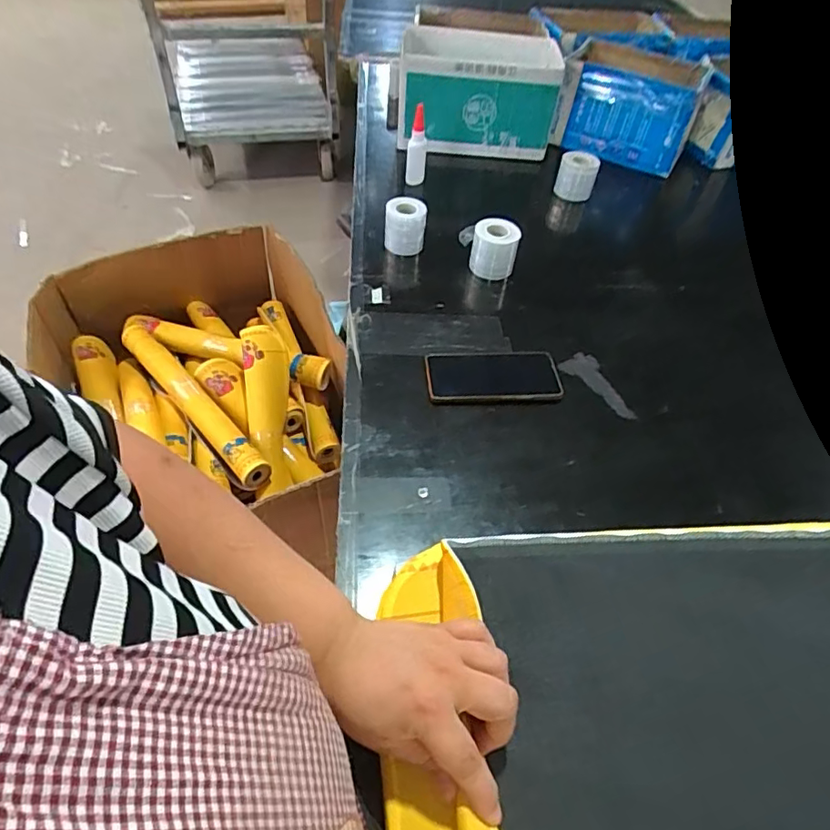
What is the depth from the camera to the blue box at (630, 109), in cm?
108.3
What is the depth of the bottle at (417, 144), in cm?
92.7
